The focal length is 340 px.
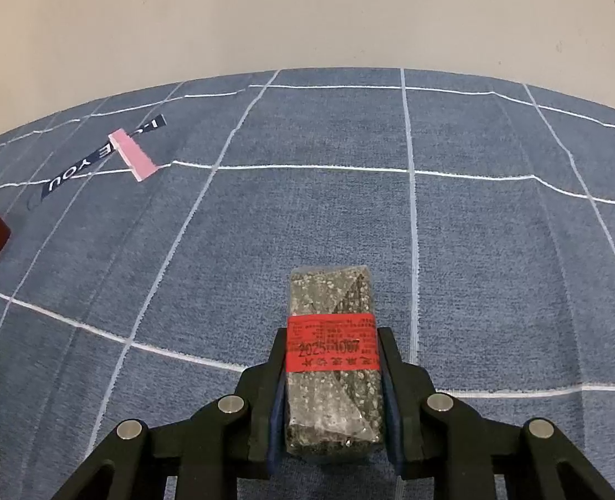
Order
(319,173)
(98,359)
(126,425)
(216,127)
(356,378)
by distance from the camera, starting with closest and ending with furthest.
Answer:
1. (126,425)
2. (356,378)
3. (98,359)
4. (319,173)
5. (216,127)

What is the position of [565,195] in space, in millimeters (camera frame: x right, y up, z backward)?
(157, 34, -164)

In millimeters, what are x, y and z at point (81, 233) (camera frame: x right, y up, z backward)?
(-156, 12, -197)

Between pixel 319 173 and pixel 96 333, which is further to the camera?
pixel 319 173

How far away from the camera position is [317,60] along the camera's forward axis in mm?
308

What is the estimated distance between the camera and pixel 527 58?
24.4 cm

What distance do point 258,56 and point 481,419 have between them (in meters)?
0.362

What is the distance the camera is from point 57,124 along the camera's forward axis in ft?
1.211

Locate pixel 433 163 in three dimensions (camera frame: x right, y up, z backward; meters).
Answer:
(0.076, 0.053, -0.193)

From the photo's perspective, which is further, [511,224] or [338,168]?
[338,168]

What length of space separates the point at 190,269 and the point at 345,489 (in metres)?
0.122

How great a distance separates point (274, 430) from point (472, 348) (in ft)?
0.283

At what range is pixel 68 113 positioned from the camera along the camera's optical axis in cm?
38.8

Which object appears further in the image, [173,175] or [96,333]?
[173,175]

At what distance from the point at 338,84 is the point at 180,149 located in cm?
14.7

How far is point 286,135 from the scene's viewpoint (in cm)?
23.1

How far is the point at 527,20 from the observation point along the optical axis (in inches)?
8.52

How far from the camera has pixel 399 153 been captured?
0.662ft

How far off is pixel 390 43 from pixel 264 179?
20.3 centimetres

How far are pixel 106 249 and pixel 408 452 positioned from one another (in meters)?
0.193

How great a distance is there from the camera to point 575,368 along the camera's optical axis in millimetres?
102

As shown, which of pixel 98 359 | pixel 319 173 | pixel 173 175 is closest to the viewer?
pixel 98 359

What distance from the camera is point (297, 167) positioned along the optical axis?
20.4 centimetres
